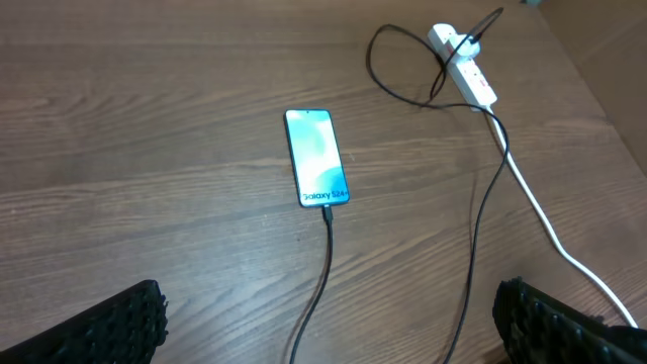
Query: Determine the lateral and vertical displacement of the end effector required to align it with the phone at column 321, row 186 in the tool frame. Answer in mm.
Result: left 3 millimetres, down 143 millimetres
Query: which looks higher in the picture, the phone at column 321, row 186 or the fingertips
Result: the phone at column 321, row 186
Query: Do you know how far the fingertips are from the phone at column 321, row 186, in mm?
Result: 384 millimetres
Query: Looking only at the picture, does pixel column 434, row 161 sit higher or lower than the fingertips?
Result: higher
